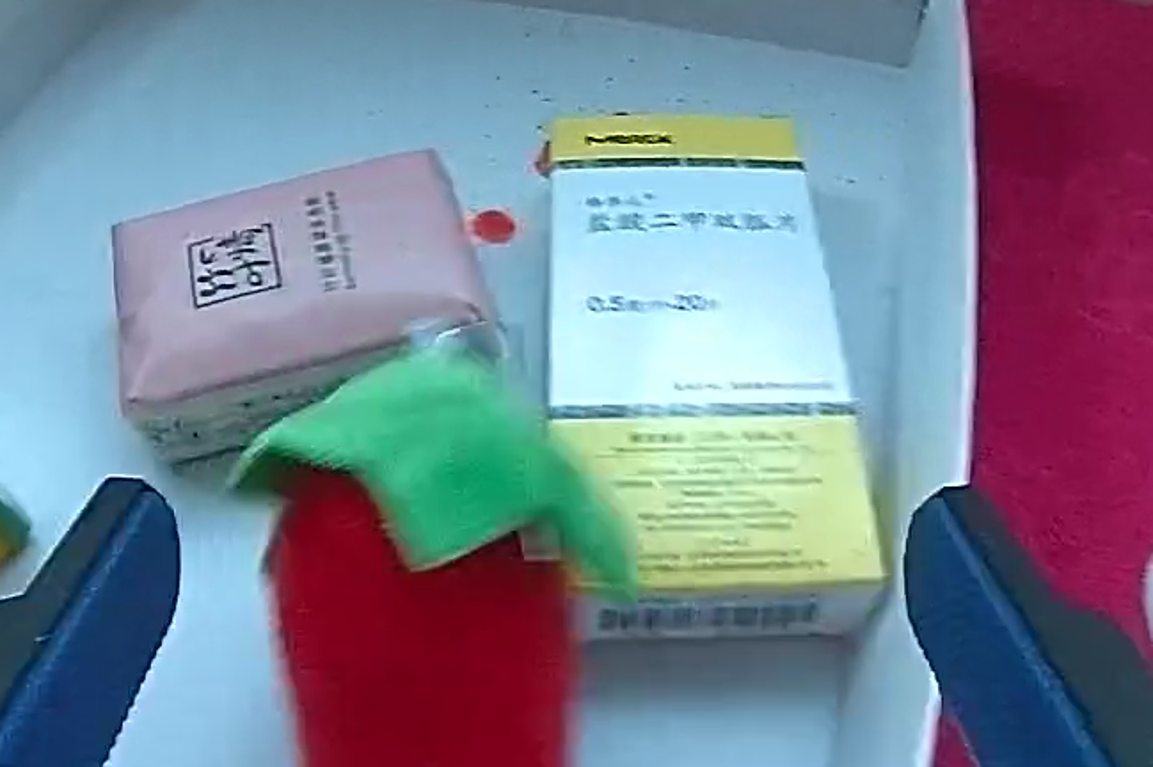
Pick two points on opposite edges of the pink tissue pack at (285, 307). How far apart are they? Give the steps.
True size ~ 7.1 cm
Endpoints: (117, 352), (476, 258)
Size in the image = sqrt((476 - 117)**2 + (352 - 258)**2) = 371 px
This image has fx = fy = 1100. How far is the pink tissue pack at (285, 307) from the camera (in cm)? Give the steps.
Depth = focal length * true size / size in the image = 1100 * 7.1 / 371 = 21.1 cm
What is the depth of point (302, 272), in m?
0.203
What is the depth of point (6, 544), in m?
0.189
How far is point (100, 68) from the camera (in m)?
0.303
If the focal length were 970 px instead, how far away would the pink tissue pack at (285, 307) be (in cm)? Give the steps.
Depth = focal length * true size / size in the image = 970 * 7.1 / 371 = 18.6 cm
